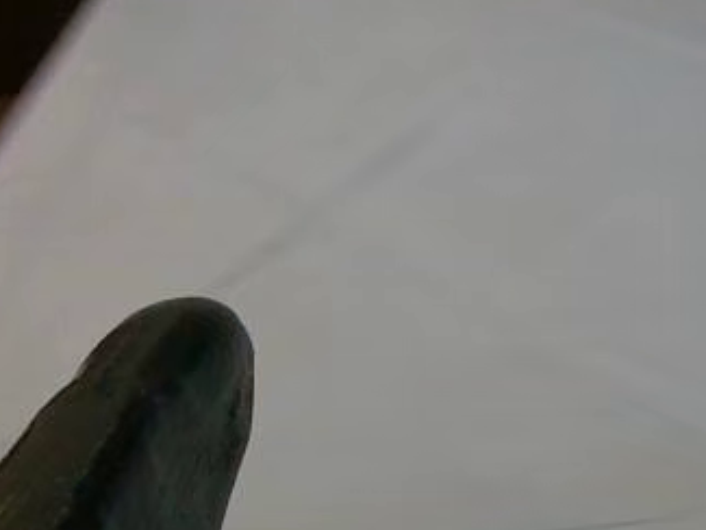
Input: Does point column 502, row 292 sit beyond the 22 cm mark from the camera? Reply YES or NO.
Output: NO
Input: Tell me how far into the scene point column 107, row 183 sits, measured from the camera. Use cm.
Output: approx. 23.3 cm
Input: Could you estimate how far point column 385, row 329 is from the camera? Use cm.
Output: approx. 16.8 cm
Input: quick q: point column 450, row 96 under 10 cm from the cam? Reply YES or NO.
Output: NO
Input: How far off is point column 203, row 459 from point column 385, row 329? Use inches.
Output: approx. 3.3 in
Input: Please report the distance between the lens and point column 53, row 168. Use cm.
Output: approx. 24.5 cm
